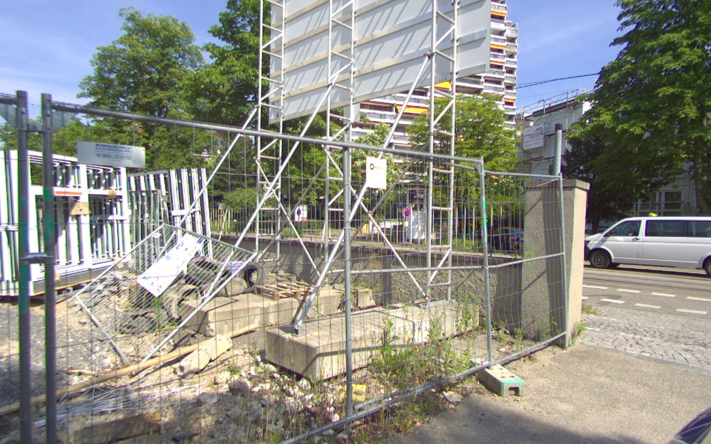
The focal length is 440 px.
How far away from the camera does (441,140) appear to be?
29765mm

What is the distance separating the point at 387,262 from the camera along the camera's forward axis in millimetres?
7345

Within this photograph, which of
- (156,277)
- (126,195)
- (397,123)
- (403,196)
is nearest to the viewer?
(397,123)

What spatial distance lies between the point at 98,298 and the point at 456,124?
6.29 metres

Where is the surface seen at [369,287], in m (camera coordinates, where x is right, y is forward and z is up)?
(0.22, 7.32, -1.06)

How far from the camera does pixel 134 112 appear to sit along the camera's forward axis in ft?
6.84

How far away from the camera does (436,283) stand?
641cm

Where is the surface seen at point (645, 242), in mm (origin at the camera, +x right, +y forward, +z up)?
(10214, 15982, -689)

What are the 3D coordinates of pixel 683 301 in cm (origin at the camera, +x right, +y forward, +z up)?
(729, 1010, -170)

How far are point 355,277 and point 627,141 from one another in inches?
809

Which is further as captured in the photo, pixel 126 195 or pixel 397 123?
pixel 126 195

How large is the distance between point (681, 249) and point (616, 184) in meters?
10.2

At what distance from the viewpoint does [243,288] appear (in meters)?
6.59

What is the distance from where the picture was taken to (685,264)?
15.2 metres

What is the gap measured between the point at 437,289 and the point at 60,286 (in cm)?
649

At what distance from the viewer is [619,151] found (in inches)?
903

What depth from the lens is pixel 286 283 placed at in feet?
22.2

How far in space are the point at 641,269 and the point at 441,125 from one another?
14031 millimetres

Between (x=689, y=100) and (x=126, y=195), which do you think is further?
(x=689, y=100)

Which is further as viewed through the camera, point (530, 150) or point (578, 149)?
point (530, 150)

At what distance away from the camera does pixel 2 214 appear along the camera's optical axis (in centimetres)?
682

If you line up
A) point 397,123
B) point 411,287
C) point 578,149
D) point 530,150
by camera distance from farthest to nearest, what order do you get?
point 530,150 > point 578,149 > point 411,287 > point 397,123

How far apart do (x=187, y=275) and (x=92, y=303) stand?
212 cm
